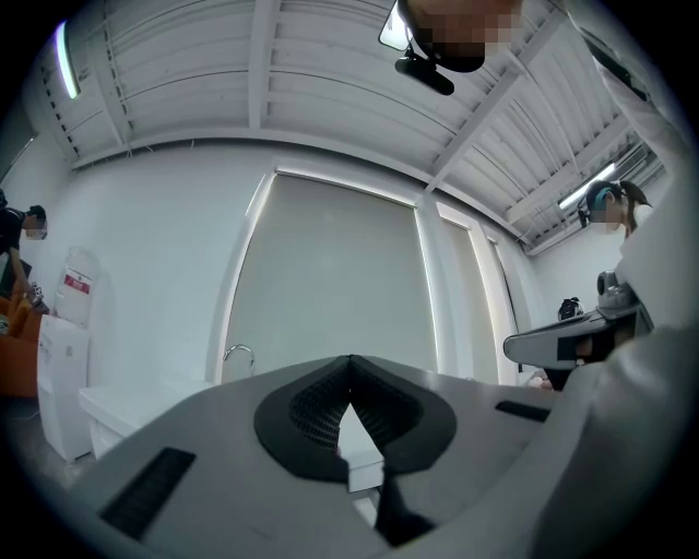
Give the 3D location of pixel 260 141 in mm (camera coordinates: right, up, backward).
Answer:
(-896, 1375, -1256)

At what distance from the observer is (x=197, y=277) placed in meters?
0.713

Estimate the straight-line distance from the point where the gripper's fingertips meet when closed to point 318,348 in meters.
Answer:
0.958

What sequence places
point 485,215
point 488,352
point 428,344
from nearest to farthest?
point 428,344, point 488,352, point 485,215

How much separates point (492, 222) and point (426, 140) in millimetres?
1848

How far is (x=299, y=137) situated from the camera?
1183 mm

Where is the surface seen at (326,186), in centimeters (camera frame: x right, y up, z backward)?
(-23.1, 89.7, -148.0)

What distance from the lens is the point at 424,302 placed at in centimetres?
133.5

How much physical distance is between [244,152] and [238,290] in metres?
1.282

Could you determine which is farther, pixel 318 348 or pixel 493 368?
pixel 493 368

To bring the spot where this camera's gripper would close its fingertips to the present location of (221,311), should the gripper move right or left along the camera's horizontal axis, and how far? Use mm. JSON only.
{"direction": "left", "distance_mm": 714}

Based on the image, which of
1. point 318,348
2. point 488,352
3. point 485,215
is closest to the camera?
point 318,348

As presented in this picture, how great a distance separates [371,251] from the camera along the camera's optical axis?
1348mm

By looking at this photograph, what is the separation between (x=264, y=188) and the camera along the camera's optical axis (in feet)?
3.864

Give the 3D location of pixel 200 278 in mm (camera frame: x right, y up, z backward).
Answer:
(-812, -6, -719)

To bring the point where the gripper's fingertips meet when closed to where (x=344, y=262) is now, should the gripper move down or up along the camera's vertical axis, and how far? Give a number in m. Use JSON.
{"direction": "up", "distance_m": 0.169}

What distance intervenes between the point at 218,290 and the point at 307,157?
1365mm

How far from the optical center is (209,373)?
0.600 meters

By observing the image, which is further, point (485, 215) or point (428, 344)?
point (485, 215)

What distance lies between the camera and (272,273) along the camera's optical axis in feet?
3.414

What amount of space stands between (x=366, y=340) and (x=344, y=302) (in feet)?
0.965

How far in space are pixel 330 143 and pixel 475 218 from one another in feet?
6.880

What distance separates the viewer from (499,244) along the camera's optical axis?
2.217m

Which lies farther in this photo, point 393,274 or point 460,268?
point 460,268

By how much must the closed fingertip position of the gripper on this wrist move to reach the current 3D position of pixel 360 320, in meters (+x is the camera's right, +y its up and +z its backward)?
(0.069, -0.240, -1.001)

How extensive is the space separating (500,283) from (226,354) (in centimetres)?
251.5

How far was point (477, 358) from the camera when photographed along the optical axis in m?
1.303
